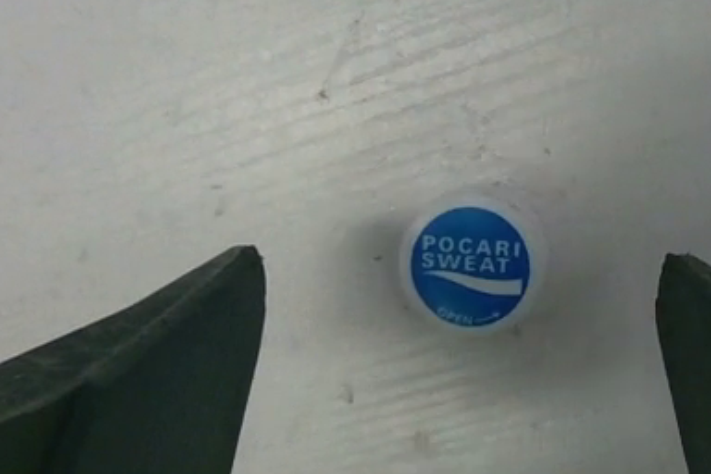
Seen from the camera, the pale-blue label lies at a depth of 0.17 metres.
